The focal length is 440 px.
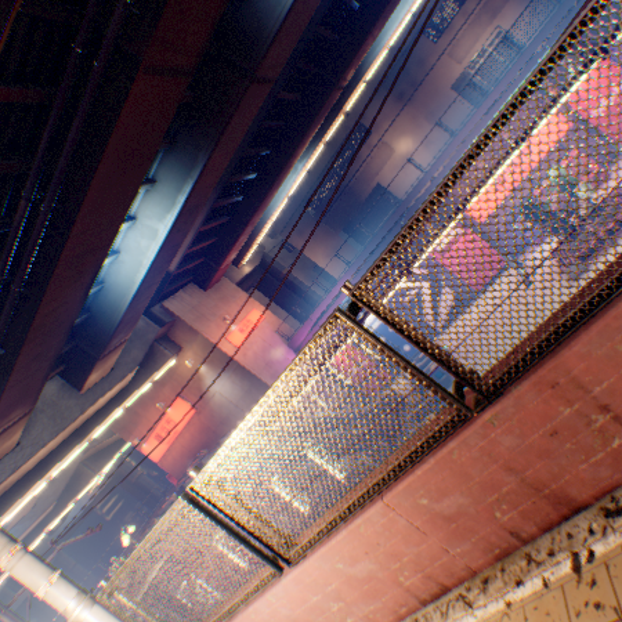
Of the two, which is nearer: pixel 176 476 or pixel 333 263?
pixel 176 476

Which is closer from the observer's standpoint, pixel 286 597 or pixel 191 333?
pixel 286 597

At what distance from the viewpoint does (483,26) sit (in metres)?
36.5

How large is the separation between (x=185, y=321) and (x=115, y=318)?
8.98 meters

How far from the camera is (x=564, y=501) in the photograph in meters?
3.19

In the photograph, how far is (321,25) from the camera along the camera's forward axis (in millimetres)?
19672

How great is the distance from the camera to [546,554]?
326cm

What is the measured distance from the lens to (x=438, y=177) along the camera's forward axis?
57.6 ft

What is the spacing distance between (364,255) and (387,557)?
79.2 feet

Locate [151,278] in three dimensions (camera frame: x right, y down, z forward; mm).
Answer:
(-6577, -1475, 18620)

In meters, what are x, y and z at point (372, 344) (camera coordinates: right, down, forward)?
(0.43, 0.21, 3.07)

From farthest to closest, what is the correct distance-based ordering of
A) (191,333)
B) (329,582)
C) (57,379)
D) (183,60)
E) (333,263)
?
(333,263) → (191,333) → (57,379) → (183,60) → (329,582)

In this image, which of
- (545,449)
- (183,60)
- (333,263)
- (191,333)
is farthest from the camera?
(333,263)

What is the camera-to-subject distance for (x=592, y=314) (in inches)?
98.4

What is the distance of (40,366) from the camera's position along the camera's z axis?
50.1 ft

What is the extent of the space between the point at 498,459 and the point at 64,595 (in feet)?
13.1

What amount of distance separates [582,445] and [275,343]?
28808mm

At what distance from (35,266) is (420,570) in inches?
458

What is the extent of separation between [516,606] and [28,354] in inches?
565

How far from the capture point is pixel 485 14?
3602cm

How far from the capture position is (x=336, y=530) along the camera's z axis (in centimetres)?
410

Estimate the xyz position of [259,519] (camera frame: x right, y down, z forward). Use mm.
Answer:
(-445, 1797, 4156)

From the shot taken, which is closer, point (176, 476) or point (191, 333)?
point (191, 333)
